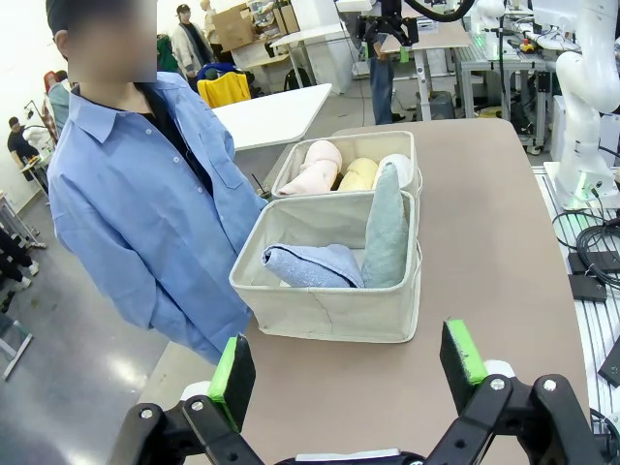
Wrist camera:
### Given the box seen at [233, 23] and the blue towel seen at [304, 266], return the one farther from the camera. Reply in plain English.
Comparing the box seen at [233, 23] with the blue towel seen at [304, 266], the object at greater depth is the box.

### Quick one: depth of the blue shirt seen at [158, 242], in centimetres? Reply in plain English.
The z-distance from the camera to the blue shirt seen at [158, 242] is 64.5 centimeters.

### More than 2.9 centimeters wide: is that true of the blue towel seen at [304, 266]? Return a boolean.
True

